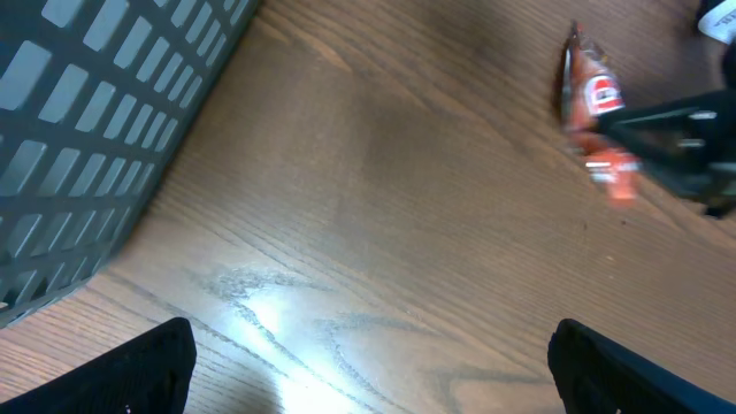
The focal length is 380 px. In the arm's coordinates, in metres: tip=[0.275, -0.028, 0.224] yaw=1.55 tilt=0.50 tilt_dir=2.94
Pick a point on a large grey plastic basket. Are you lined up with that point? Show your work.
Large grey plastic basket: pixel (110, 62)
Spot straight below the gripper: (342, 254)
Error right in the picture ≈ -0.116 m
Error up in the picture ≈ 0.105 m
Picture right, in the arm's axes = (cos(yaw), sin(yaw)) = (cos(1.55), sin(1.55)) = (0.021, 1.000)
Picture up, in the arm's axes = (-sin(yaw), cos(yaw)) = (-1.000, 0.021)
Move = error right * picture right + error up * picture up = -0.116 * (0.021, 1.000) + 0.105 * (-1.000, 0.021) = (-0.107, -0.114) m
Target = tip + move = (0.275, -0.028) + (-0.107, -0.114) = (0.168, -0.142) m
Length of the move = sqrt((-0.107)^2 + (-0.114)^2) = 0.156 m
Lined up (within 0.02 m)? 0.156 >= 0.02, so no
